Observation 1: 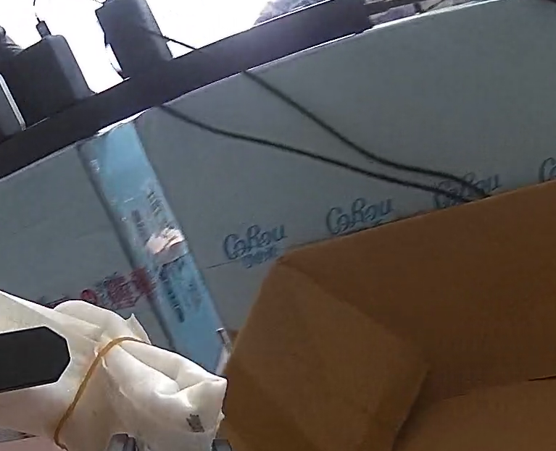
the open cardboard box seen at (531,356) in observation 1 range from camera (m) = 0.38
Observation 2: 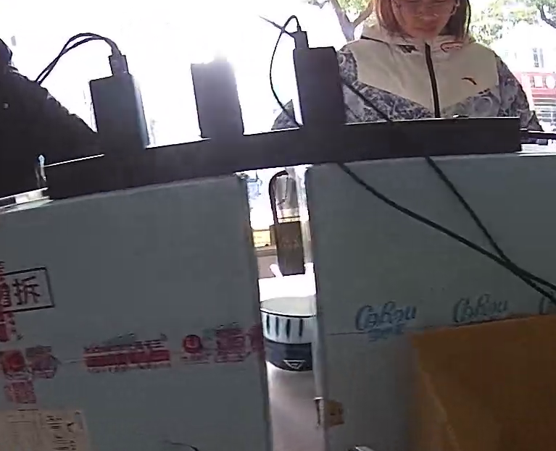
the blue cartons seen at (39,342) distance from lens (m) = 0.43
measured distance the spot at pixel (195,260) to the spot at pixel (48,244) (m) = 0.12
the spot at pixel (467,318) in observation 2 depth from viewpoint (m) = 0.45
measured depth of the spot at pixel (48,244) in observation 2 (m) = 0.42
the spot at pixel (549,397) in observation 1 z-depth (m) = 0.36
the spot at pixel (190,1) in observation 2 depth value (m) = 3.37
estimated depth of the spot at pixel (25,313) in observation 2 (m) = 0.43
